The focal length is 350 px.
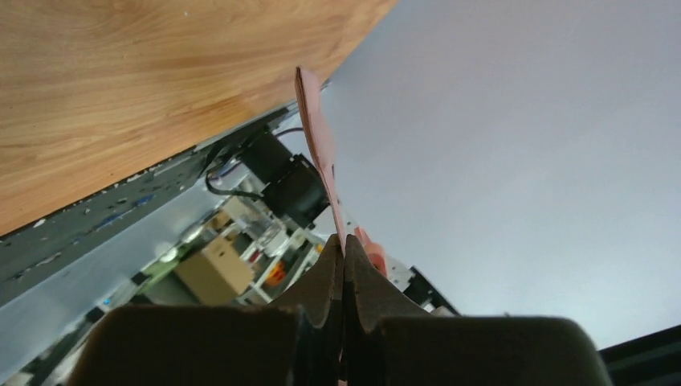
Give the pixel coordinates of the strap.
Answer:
(319, 145)

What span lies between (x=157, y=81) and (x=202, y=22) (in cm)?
4.3

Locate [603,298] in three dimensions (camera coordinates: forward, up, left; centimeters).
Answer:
(78.6, -23.4, -58.9)

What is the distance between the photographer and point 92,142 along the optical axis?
194mm

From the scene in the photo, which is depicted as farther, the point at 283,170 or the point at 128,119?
the point at 283,170

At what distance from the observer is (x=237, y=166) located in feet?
1.85

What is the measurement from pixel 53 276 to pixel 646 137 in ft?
2.95

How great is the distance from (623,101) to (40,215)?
822mm

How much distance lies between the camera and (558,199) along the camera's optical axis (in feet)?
2.36

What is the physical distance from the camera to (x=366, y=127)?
77.0 cm

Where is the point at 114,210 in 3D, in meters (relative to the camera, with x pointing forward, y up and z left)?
(0.310, -0.012, 0.210)

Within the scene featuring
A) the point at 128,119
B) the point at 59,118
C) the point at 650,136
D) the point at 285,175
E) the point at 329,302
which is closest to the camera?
the point at 329,302

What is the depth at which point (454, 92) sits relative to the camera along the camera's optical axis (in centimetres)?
69.0

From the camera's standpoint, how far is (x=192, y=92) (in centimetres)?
24.5

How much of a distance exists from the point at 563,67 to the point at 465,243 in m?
0.41

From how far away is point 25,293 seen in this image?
29.7cm

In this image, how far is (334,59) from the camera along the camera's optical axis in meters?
0.58

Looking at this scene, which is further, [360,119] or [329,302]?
[360,119]
